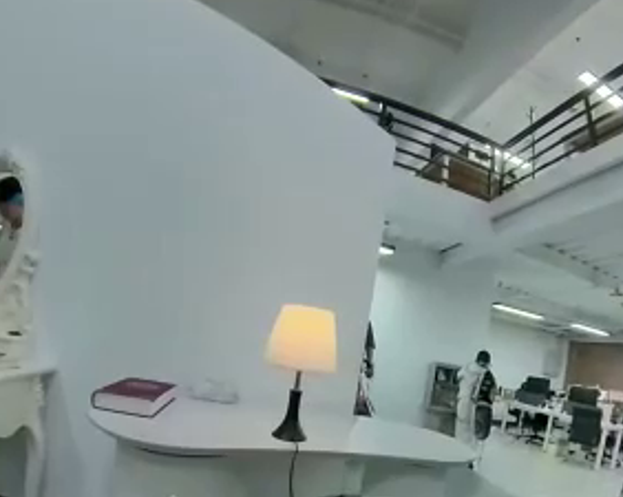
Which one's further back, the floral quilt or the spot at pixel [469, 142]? no floral quilt visible
